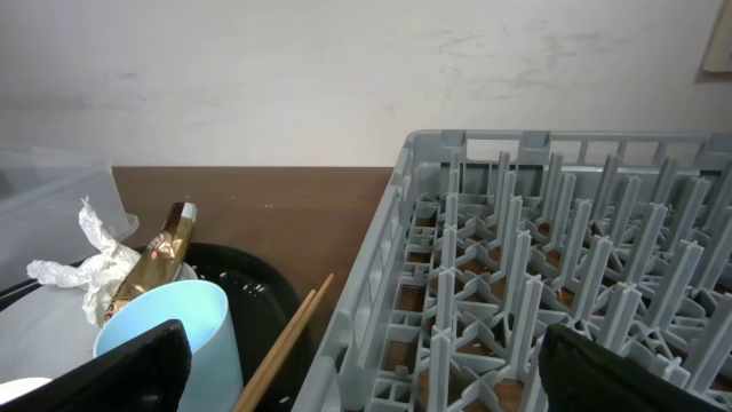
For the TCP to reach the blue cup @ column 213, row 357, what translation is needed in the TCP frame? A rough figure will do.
0.09 meters left / 0.10 meters down / 0.09 meters forward
